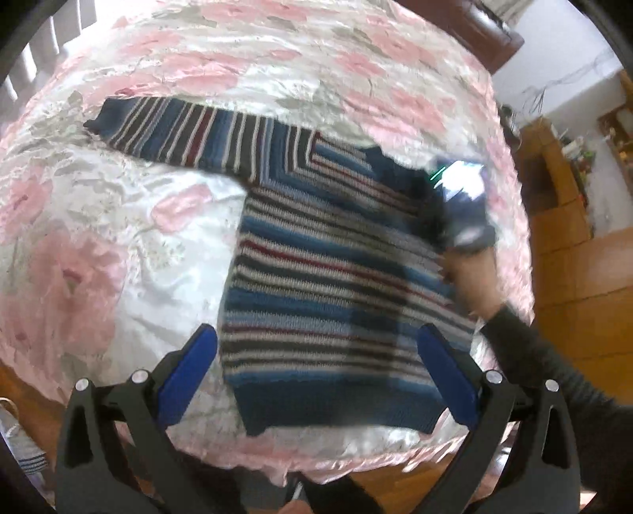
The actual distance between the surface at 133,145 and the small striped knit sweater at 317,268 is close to 40 centimeters.
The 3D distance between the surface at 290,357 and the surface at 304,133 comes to 42 centimeters.
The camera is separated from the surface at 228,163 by 37 centimeters.
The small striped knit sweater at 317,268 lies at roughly 38 centimeters from the camera.
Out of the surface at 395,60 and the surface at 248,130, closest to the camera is the surface at 248,130.
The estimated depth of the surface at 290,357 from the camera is 33 centimeters.
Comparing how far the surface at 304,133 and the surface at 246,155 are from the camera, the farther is the surface at 304,133.
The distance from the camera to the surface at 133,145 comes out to 30 centimeters.
